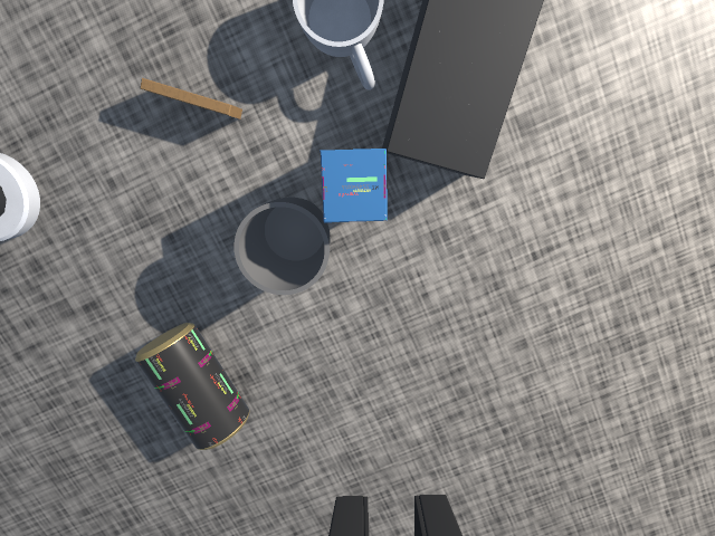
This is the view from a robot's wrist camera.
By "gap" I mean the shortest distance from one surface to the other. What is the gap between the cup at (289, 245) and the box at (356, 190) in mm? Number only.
7

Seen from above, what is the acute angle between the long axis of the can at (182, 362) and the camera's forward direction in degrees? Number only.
24

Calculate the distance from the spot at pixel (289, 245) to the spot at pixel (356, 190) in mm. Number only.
158

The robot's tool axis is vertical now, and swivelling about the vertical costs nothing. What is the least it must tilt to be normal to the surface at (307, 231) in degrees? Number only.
0

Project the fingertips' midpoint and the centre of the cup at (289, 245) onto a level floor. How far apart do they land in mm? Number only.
83

